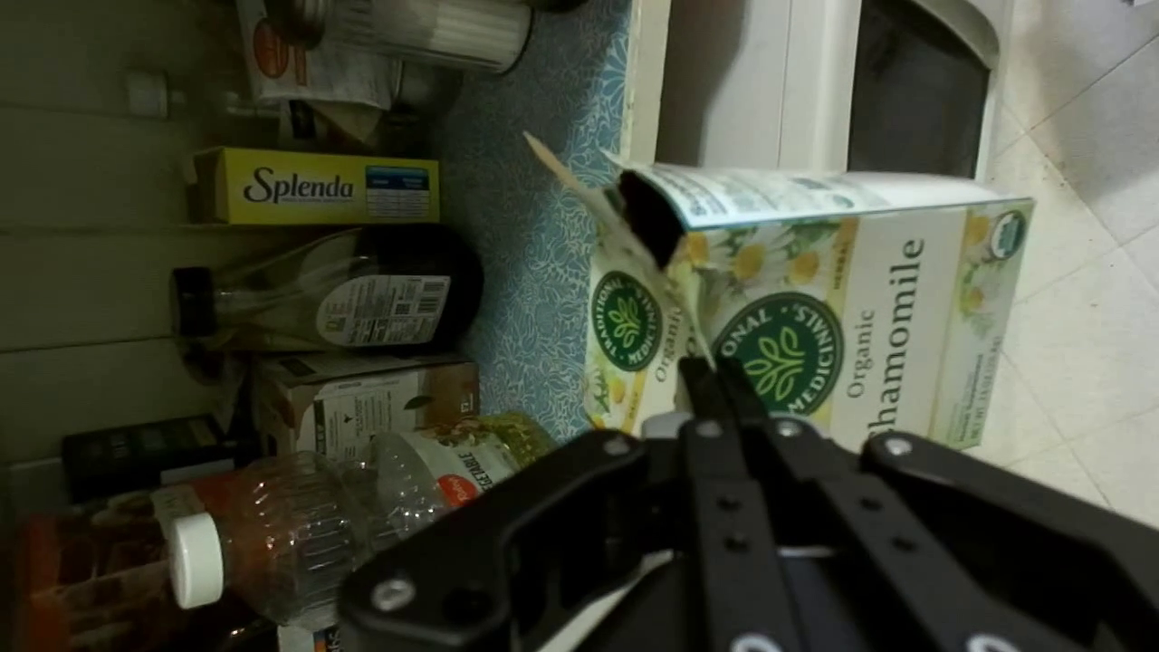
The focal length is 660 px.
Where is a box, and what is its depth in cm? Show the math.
Location: (259, 186)
Edge pixels: (314, 153), (314, 224)
Size in the image = 224 - 153 = 71 px
Real size ~ 4.7 cm
Distance from the camera = focal length * real size / size in the image = 660 * 4.7 / 71 = 43.7 cm
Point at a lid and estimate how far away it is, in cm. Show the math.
Location: (191, 288)
Edge pixels: (191, 267), (195, 336)
Size in the image = sqrt((195 - 191)**2 + (336 - 267)**2) = 69 px
Real size ~ 4.0 cm
Distance from the camera = focal length * real size / size in the image = 660 * 4.0 / 69 = 38.3 cm
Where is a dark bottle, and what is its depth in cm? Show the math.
Location: (380, 286)
Edge pixels: (173, 287), (482, 287)
Size in the image = 482 - 173 = 309 px
Real size ~ 18.5 cm
Distance from the camera = focal length * real size / size in the image = 660 * 18.5 / 309 = 39.5 cm
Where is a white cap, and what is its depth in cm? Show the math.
Location: (195, 544)
Edge pixels: (189, 515), (201, 605)
Size in the image = sqrt((201 - 189)**2 + (605 - 515)**2) = 91 px
Real size ~ 4.0 cm
Distance from the camera = focal length * real size / size in the image = 660 * 4.0 / 91 = 29.0 cm
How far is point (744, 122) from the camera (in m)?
0.405
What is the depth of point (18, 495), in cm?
47.1
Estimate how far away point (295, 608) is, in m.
0.307
